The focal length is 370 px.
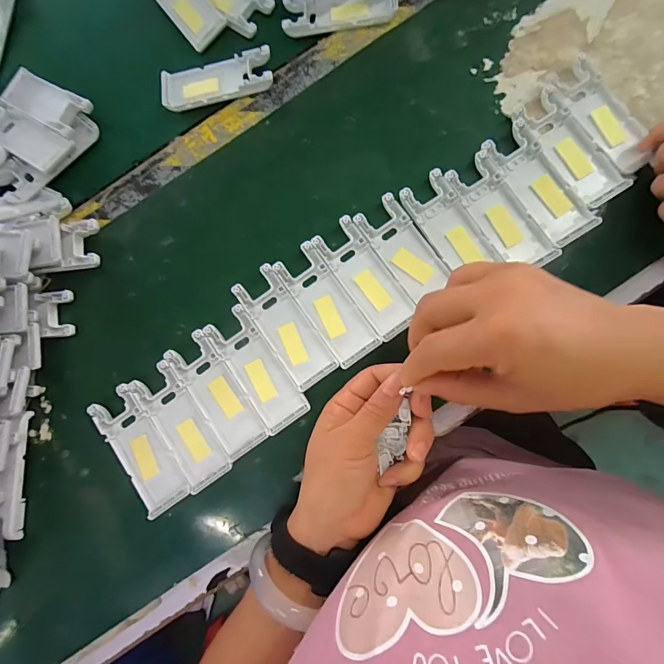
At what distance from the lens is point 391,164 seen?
0.320m

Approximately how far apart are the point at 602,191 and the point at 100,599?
525 millimetres

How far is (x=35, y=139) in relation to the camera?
1.183ft

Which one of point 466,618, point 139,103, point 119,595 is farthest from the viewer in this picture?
point 139,103

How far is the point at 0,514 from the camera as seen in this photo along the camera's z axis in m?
0.304

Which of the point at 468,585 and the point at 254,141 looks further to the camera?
the point at 254,141

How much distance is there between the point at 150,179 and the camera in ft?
1.124

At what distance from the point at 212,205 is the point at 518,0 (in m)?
0.329

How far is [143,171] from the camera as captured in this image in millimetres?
346

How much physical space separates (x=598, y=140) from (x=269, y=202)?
0.281 metres

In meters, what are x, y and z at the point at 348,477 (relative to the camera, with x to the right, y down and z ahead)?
(0.010, 0.090, 0.227)

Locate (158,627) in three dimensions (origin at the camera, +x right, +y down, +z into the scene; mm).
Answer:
(-140, 239, 297)

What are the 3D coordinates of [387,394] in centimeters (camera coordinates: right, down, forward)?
(3.8, 4.3, 25.1)

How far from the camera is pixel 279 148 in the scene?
0.329 metres

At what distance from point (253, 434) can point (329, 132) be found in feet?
0.888

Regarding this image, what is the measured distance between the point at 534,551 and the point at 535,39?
0.399 m

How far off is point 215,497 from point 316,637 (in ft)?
0.469

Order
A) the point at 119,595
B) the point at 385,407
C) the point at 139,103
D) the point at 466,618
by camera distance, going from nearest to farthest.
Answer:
the point at 466,618 → the point at 385,407 → the point at 119,595 → the point at 139,103

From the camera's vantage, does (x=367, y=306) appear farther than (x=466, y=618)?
Yes

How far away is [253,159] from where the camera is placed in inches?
13.05

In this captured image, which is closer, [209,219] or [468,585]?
[468,585]

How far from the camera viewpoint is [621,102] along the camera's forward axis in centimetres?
30.6

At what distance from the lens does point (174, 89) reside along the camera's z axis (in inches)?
13.66
